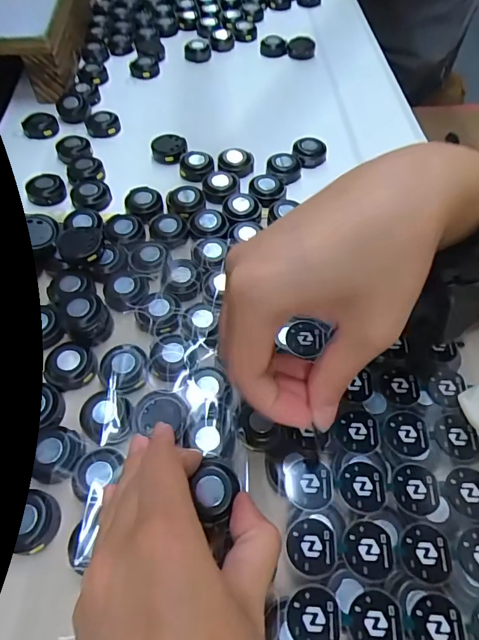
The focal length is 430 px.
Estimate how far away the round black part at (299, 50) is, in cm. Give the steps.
Edges: (286, 48), (315, 48)
True size ≈ 3.2 cm
Apparent size = 315 - 286 = 29 px
Distance = focal length × true size / apparent size = 430 × 3.2 / 29 = 47.4 cm
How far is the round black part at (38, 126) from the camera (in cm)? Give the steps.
Edges: (21, 126), (59, 126)
True size ≈ 3.5 cm
Apparent size = 59 - 21 = 38 px
Distance = focal length × true size / apparent size = 430 × 3.5 / 38 = 39.6 cm
